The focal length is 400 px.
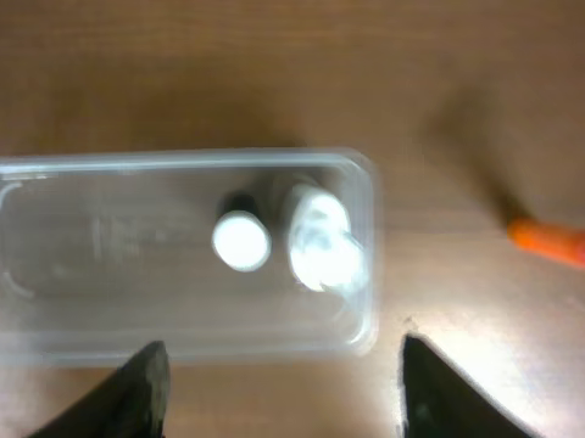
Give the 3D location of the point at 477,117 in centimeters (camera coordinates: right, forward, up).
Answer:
(16.0, 35.2, 8.9)

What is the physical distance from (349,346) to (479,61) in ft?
0.91

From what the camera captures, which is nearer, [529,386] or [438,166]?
[438,166]

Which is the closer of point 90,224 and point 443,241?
point 90,224

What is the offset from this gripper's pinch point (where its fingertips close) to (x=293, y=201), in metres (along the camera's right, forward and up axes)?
(0.006, 0.253, 0.050)

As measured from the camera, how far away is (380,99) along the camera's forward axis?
343 mm

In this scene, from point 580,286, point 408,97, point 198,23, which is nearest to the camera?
point 198,23

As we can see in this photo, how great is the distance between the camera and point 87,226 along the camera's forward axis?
1.108ft

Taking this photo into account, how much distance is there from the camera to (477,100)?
35.0cm

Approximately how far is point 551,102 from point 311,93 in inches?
8.30

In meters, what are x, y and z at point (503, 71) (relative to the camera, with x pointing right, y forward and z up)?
(0.182, 0.349, 0.128)

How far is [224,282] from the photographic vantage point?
0.35m

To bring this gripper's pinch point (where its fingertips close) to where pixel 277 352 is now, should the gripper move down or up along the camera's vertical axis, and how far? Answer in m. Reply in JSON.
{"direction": "down", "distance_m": 0.089}

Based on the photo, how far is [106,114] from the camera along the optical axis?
0.33 metres

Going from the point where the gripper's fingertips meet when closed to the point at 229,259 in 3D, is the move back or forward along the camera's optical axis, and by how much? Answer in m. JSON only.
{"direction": "forward", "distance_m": 0.142}

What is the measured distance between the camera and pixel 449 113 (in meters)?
0.35

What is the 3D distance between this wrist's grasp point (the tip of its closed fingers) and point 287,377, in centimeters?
29.9

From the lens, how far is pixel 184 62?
0.33 meters

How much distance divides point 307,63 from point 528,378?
0.36 meters

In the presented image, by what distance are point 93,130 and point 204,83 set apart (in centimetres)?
10.3

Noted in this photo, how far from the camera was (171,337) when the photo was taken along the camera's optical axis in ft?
1.17

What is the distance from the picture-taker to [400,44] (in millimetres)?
339

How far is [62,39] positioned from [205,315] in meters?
0.27

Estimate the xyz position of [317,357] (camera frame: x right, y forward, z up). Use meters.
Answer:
(0.023, 0.370, -0.129)

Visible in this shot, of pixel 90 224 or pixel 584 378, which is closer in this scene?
pixel 90 224

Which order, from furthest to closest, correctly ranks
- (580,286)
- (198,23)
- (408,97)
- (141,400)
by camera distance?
(580,286) → (408,97) → (198,23) → (141,400)

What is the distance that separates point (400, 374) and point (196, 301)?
20.3 cm
